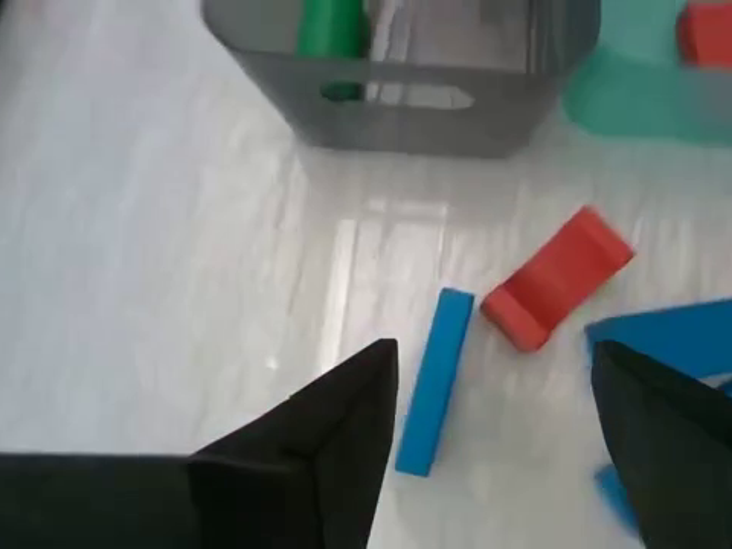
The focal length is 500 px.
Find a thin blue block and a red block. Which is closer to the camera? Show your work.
Thin blue block: pixel (435, 380), depth ~ 19.8 cm
Red block: pixel (557, 275), depth ~ 22.2 cm
Compare the depths: 19.8 < 22.2
Closer to the camera: thin blue block
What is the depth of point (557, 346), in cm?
22.7
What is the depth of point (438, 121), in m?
0.199
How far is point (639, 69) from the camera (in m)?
0.185
